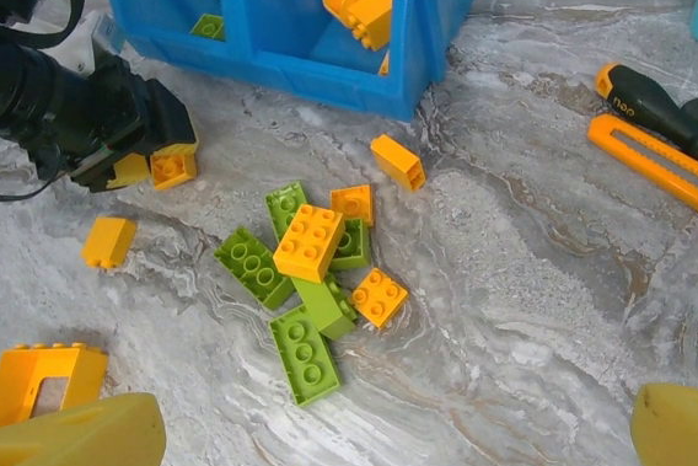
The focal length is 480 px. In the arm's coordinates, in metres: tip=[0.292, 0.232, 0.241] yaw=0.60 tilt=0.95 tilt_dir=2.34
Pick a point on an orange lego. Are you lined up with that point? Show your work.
Orange lego: pixel (310, 241)
Where the gripper would land, going straight down: (484, 458)
Gap right in the image ≈ -0.096 m
Gap up in the image ≈ 0.132 m
Image right, in the arm's axes = (cos(yaw), sin(yaw)) = (cos(0.60), sin(0.60)) = (0.825, 0.565)
Image up, in the arm's axes = (-sin(yaw), cos(yaw)) = (-0.565, 0.825)
Move = gap right × image right + gap up × image up = -0.096 × (0.825, 0.565) + 0.132 × (-0.565, 0.825) = (-0.154, 0.055) m
Goal = tip + move = (0.292, 0.232) + (-0.154, 0.055) = (0.138, 0.287) m
Length of the move = √((-0.154)² + 0.055²) = 0.164 m
Lined up (within 0.02 m)? 0.164 ≥ 0.02, so no
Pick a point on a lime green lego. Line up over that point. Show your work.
Lime green lego: pixel (245, 256)
Where the gripper would land, going straight down: (484, 458)
Gap right in the image ≈ -0.159 m
Gap up in the image ≈ 0.140 m
Image right, in the arm's axes = (cos(yaw), sin(yaw)) = (cos(0.60), sin(0.60)) = (0.825, 0.565)
Image up, in the arm's axes = (-sin(yaw), cos(yaw)) = (-0.565, 0.825)
Move = gap right × image right + gap up × image up = -0.159 × (0.825, 0.565) + 0.140 × (-0.565, 0.825) = (-0.210, 0.026) m
Goal = tip + move = (0.292, 0.232) + (-0.210, 0.026) = (0.082, 0.258) m
Length of the move = √((-0.210)² + 0.026²) = 0.212 m
Lined up before moving (within 0.02 m)? 0.212 ≥ 0.02, so no
